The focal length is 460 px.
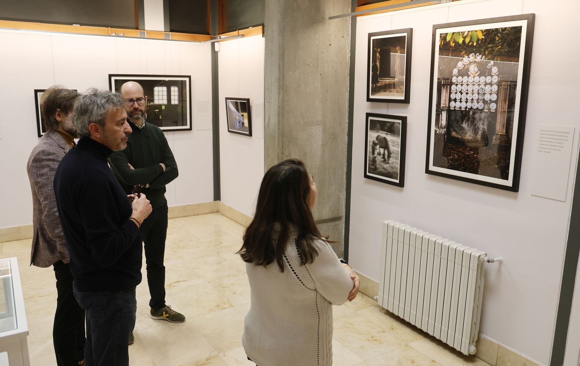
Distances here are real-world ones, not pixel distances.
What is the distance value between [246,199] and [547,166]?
203 inches

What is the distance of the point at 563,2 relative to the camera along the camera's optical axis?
3129 millimetres

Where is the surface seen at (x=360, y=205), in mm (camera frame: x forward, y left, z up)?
(5129, -791, -252)

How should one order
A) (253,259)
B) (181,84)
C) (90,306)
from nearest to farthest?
(253,259), (90,306), (181,84)

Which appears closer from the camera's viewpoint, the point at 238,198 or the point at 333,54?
the point at 333,54

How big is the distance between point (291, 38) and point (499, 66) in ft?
6.73

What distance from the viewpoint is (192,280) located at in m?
5.61

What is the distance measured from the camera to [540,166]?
334cm

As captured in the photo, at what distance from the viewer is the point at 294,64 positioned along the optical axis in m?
4.72

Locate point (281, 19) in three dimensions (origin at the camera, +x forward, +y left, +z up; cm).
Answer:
(455, 8, 163)

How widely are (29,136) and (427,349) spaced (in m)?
6.17

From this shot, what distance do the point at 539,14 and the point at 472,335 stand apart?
8.49 feet

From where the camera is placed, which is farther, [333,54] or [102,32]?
[102,32]

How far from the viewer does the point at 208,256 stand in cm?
644

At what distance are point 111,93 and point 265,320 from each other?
151 cm

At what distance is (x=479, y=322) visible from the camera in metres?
3.93

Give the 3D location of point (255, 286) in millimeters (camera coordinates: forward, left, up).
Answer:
(2186, 167, -495)

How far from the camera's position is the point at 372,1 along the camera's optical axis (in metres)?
4.70

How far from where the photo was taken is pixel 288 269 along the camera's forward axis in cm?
204

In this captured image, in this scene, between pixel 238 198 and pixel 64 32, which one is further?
pixel 238 198

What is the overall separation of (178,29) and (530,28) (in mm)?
5896

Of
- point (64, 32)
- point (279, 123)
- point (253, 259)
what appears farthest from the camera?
point (64, 32)

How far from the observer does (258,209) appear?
6.85 ft
